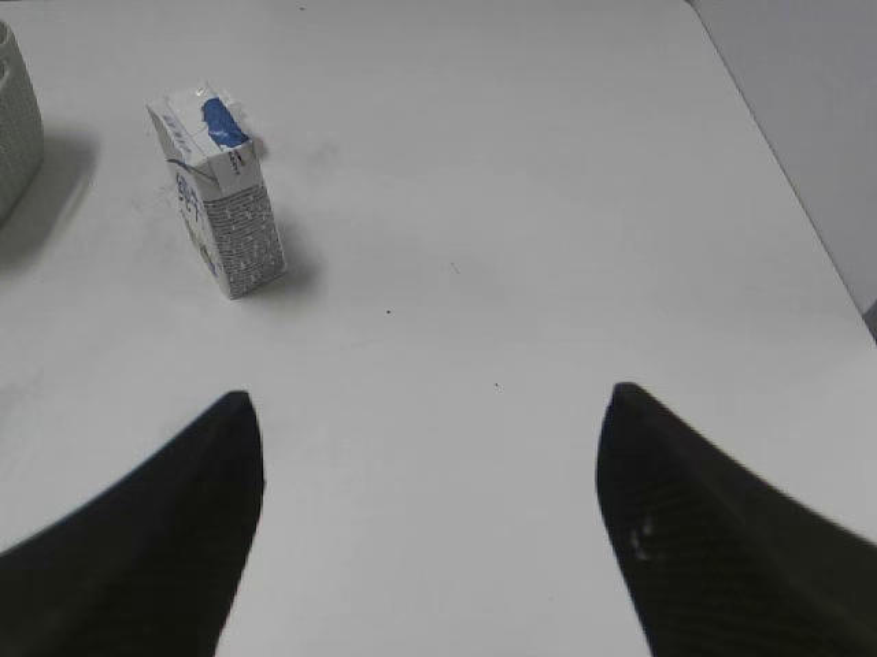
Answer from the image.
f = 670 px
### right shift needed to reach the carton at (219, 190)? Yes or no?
No.

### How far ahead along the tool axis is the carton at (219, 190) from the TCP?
23.8 centimeters.

